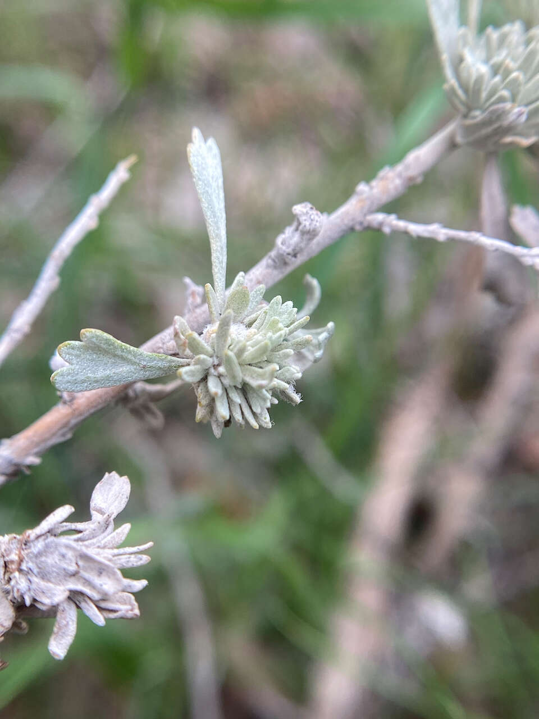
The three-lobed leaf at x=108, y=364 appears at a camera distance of 68 millimeters.
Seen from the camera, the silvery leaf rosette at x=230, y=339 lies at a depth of 68 millimeters.
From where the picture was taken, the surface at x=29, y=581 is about 67 millimeters away.
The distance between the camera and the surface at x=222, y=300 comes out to 70 millimeters.
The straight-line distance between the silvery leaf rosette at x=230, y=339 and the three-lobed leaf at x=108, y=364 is 10 millimeters.
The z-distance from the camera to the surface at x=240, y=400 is 69 millimeters.
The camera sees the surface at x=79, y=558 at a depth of 67 millimeters.
